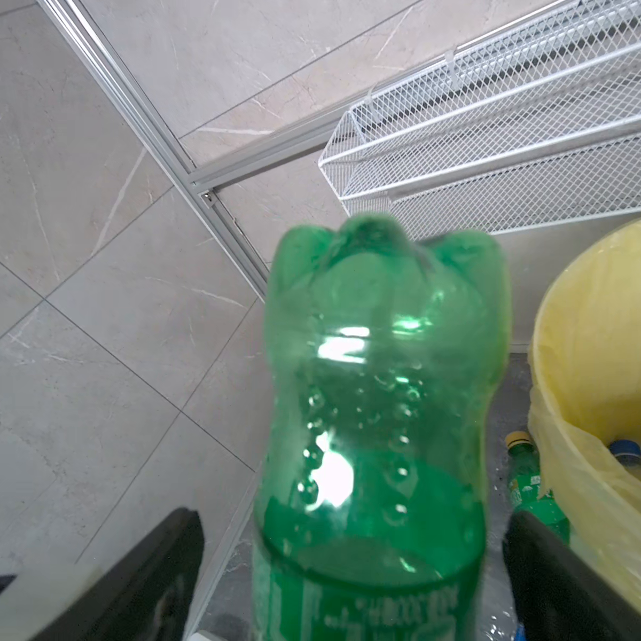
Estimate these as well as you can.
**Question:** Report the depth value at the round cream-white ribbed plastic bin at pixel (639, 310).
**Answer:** 12.7 inches

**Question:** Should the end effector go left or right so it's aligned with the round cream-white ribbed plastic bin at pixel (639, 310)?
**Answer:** Right

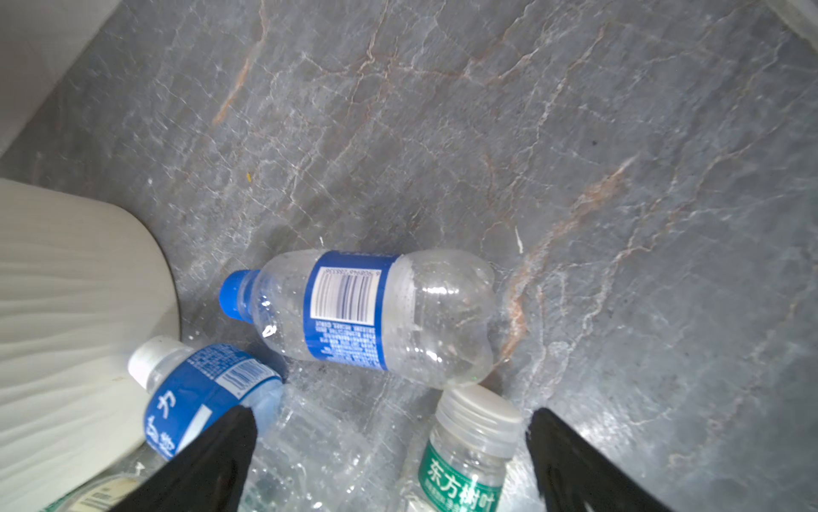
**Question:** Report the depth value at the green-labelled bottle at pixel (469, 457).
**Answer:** 5.2 inches

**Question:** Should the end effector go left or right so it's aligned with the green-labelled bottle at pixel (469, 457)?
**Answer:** Right

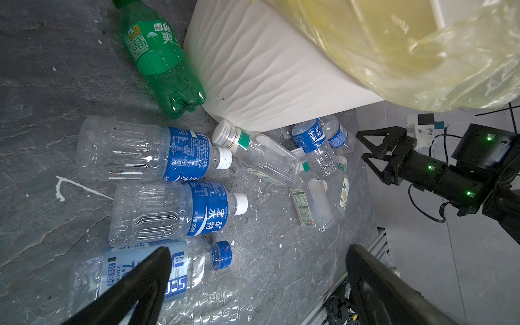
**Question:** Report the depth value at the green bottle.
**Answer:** 8.4 inches

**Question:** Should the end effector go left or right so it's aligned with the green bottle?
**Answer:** Left

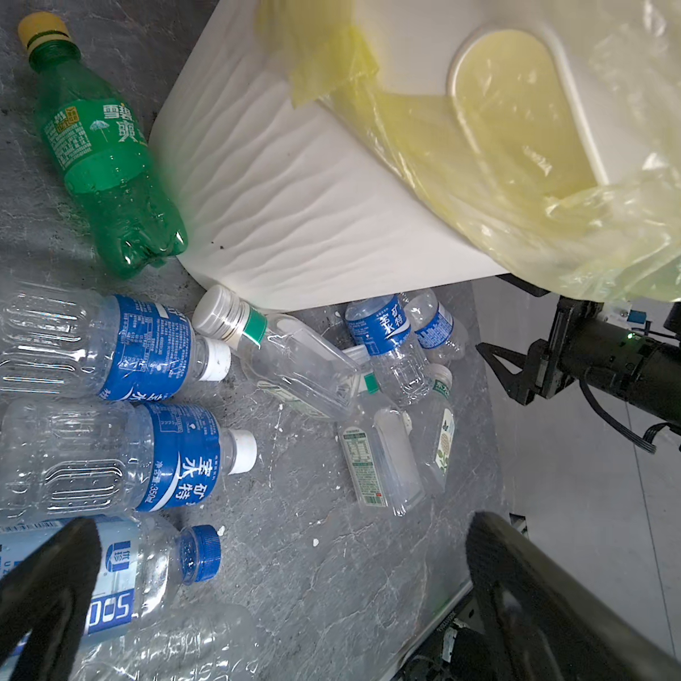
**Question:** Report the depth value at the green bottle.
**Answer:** 9.5 inches

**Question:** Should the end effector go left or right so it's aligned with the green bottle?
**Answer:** Left

